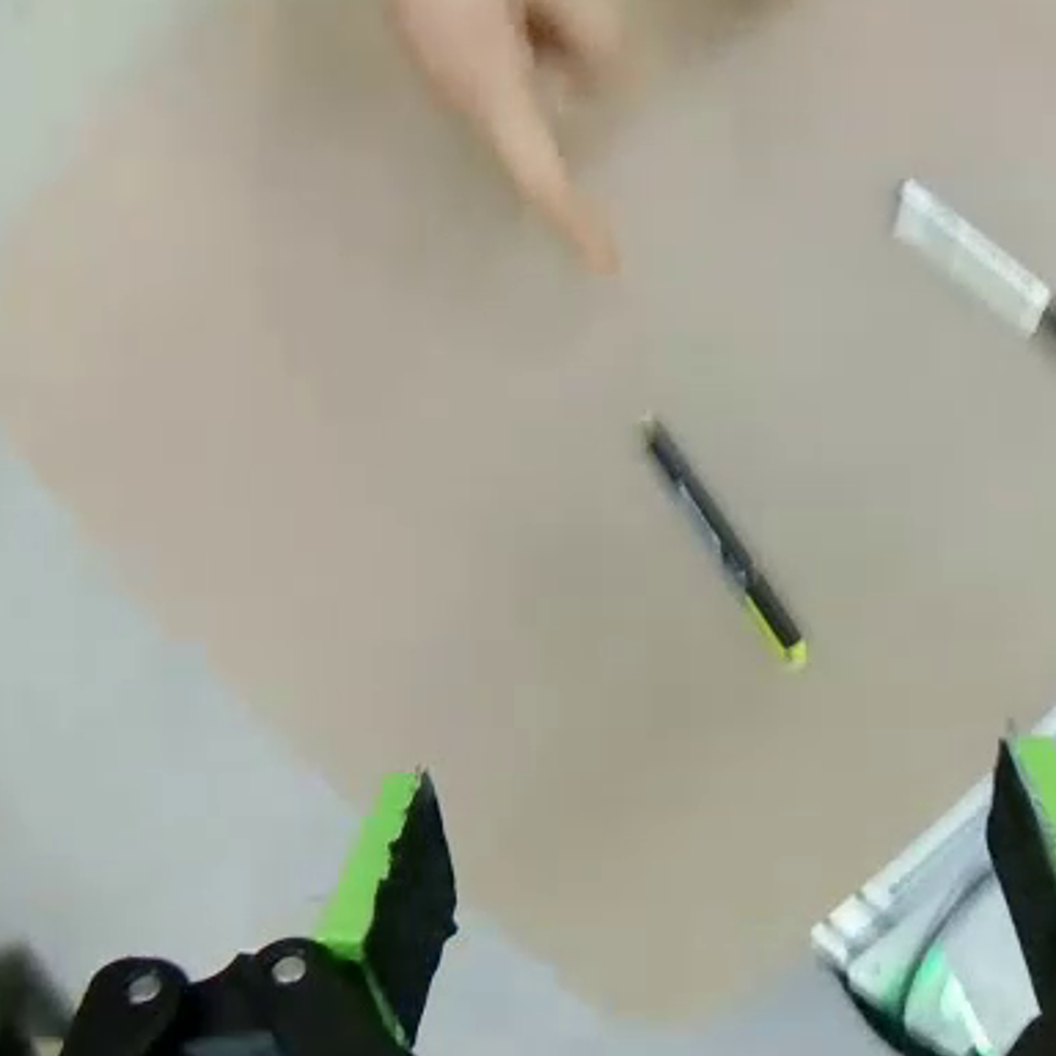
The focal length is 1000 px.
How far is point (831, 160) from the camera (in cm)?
44.4
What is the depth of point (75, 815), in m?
1.41
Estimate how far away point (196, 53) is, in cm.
45.2
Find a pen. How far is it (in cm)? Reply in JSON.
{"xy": [697, 504], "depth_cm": 45.3}
